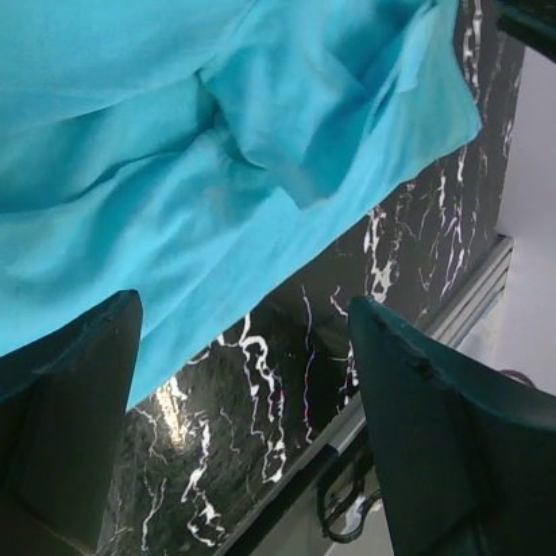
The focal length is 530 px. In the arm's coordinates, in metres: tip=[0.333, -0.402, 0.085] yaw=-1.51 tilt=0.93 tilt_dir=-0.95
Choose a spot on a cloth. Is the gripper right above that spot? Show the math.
Cloth: at (81, 104)
Where the gripper would land: (115, 243)
Offset right in the picture: about -0.006 m
Offset up in the picture: about 0.049 m
Picture right, in the arm's axes = (cos(yaw), sin(yaw)) = (cos(-1.51), sin(-1.51)) = (0.061, -0.998)
Picture up, in the arm's axes = (-sin(yaw), cos(yaw)) = (0.998, 0.061)
Move = offset right * picture right + offset up * picture up = -0.006 * (0.061, -0.998) + 0.049 * (0.998, 0.061) = (0.049, 0.009) m
Goal = tip + move = (0.333, -0.402) + (0.049, 0.009) = (0.382, -0.393) m
Length of the move = sqrt(0.049^2 + 0.009^2) = 0.050 m
Lined up (within 0.02 m)? 0.050 >= 0.02, so no
